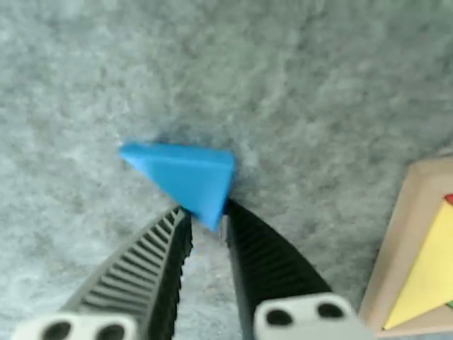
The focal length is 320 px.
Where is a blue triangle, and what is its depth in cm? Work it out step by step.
Position in the image: (182, 176)
Edge pixels: (171, 196), (212, 148)
Size in the image = √((212 - 171)² + (196 - 148)²) = 63 px
Real size ≈ 2.1 cm
Depth = focal length × real size / size in the image = 320 × 2.1 / 63 = 10.7 cm
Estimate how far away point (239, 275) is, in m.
0.09
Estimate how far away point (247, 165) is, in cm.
10.5
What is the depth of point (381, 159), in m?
0.10
